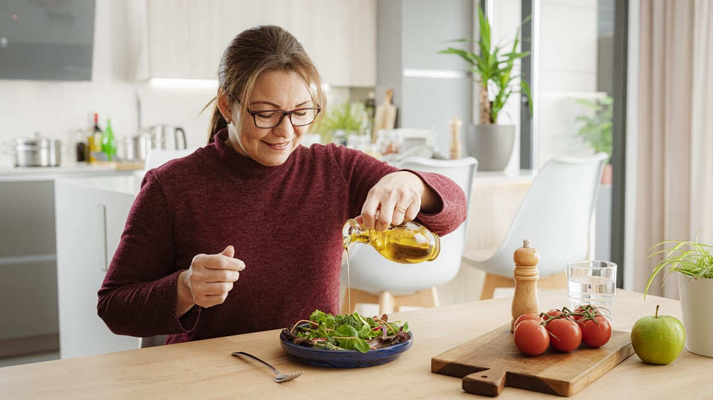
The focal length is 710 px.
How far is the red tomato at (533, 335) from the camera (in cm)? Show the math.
Endpoints: (531, 319), (531, 356)
True span: about 5.4 cm
Span in the image = 356 - 319 = 37 px
Distance from the camera = focal length * true span / span in the image = 710 * 5.4 / 37 = 103.6 cm
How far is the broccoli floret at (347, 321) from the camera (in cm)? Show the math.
Endpoints: (335, 326), (363, 324)
True span: about 4.4 cm
Span in the image = sqrt((363 - 335)^2 + (326 - 324)^2) = 28 px
Distance from the camera = focal length * true span / span in the image = 710 * 4.4 / 28 = 111.6 cm
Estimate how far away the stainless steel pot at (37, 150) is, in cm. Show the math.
Endpoints: (13, 150), (61, 150)
True span: about 26.6 cm
Span in the image = 61 - 13 = 48 px
Distance from the camera = focal length * true span / span in the image = 710 * 26.6 / 48 = 393.5 cm
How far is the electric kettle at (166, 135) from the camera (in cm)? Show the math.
Endpoints: (151, 138), (186, 138)
True span: about 22.6 cm
Span in the image = 186 - 151 = 35 px
Distance from the camera = focal length * true span / span in the image = 710 * 22.6 / 35 = 458.5 cm
